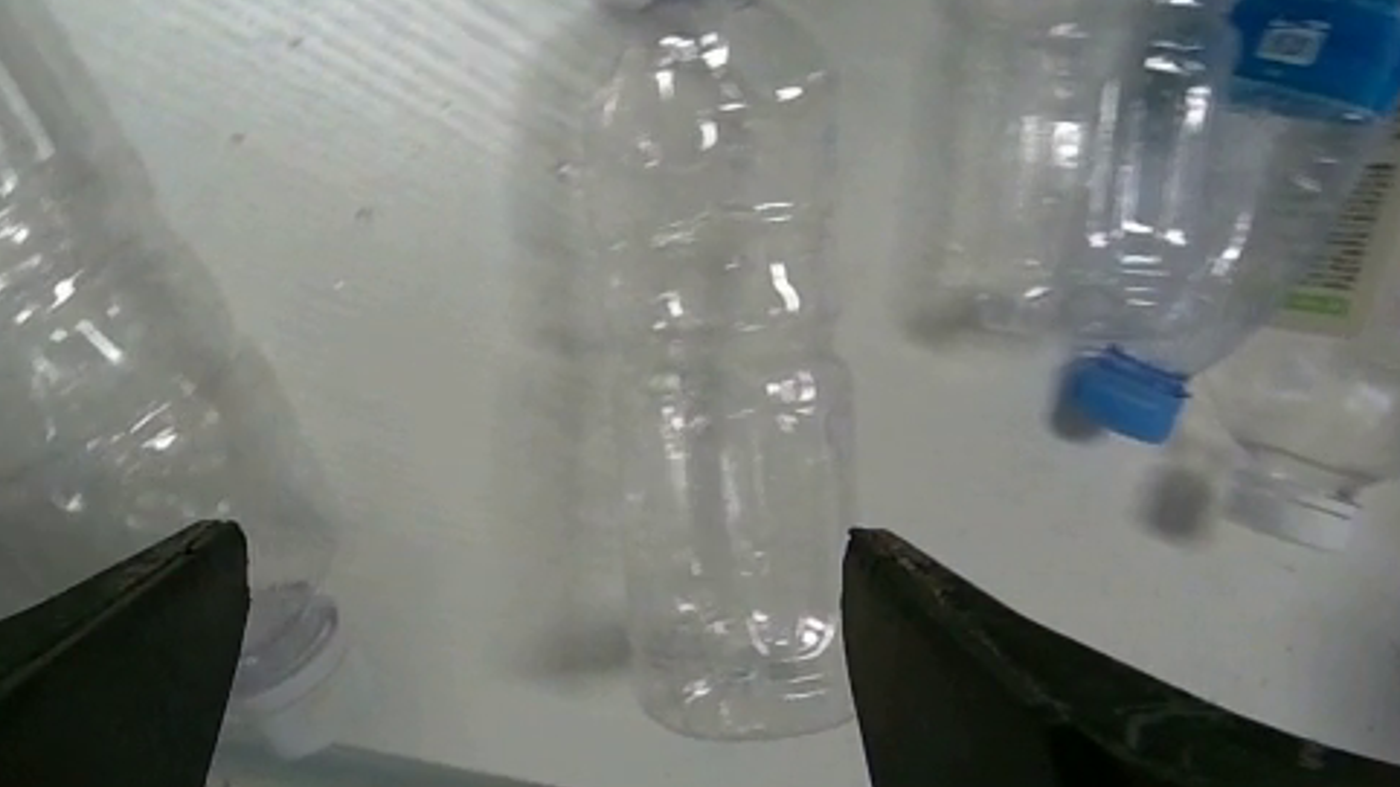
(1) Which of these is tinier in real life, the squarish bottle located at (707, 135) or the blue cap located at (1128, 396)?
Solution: blue cap
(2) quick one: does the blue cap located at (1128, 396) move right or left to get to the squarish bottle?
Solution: left
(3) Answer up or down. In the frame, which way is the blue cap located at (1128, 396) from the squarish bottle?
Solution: down
